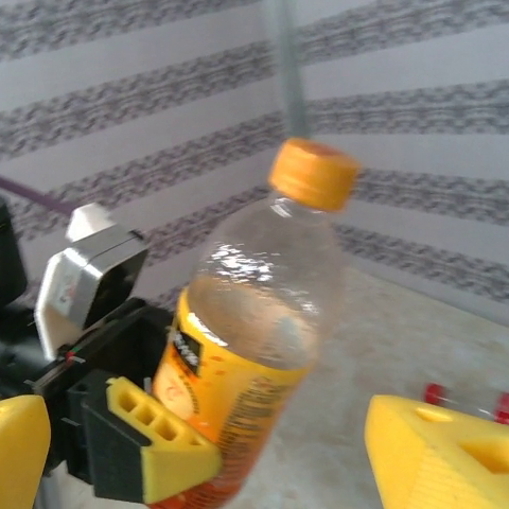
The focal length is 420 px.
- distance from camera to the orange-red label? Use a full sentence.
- The orange-red label has a depth from the camera of 18.2 cm.
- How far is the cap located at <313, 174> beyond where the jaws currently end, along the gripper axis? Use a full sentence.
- Along where the gripper points, the separation between its tips and the cap located at <313, 174> is 8.3 cm.
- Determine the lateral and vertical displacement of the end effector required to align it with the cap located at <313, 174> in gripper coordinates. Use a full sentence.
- The sideways and vertical offset from the gripper's axis to the cap located at <313, 174> is 3.9 cm right and 3.4 cm up.
